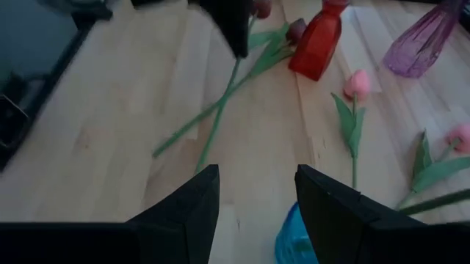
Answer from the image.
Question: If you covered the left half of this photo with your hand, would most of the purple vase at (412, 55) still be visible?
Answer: yes

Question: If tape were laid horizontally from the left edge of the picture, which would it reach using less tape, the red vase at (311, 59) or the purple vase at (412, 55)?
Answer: the red vase

